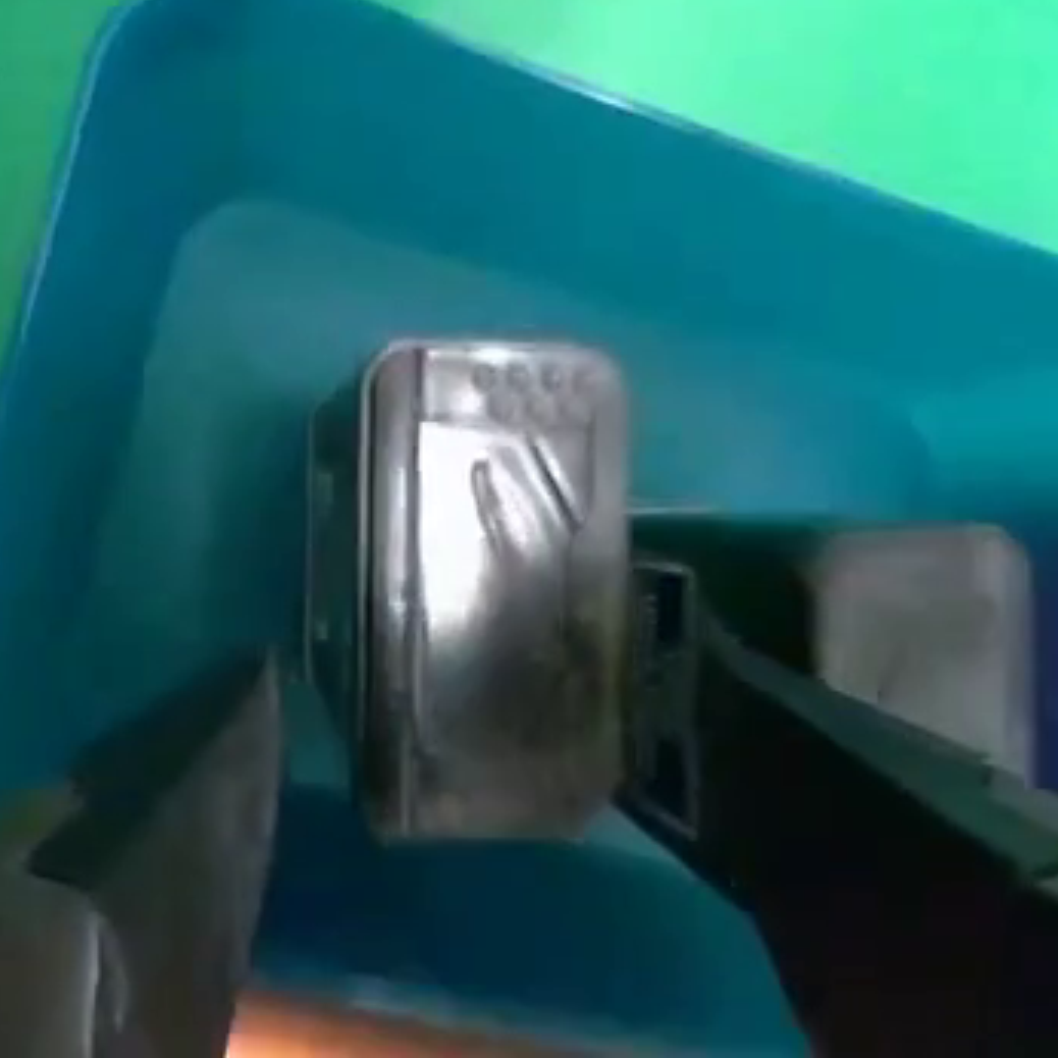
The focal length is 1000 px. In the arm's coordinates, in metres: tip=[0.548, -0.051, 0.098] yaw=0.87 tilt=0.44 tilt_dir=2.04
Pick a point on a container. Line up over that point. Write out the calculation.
Container: at (344, 188)
Spot straight below the gripper: (480, 675)
Offset right in the picture ~ -0.007 m
Offset up in the picture ~ 0.082 m
Picture right, in the arm's axes = (cos(yaw), sin(yaw)) = (cos(0.87), sin(0.87)) = (0.645, 0.764)
Picture up, in the arm's axes = (-sin(yaw), cos(yaw)) = (-0.764, 0.645)
Move = offset right * picture right + offset up * picture up = -0.007 * (0.645, 0.764) + 0.082 * (-0.764, 0.645) = (-0.067, 0.048) m
Target = tip + move = (0.548, -0.051) + (-0.067, 0.048) = (0.481, -0.003) m
Distance to move = sqrt((-0.067)**2 + 0.048**2) = 0.082 m
Lined up to begin with (within 0.02 m)? 0.082 >= 0.02, so no
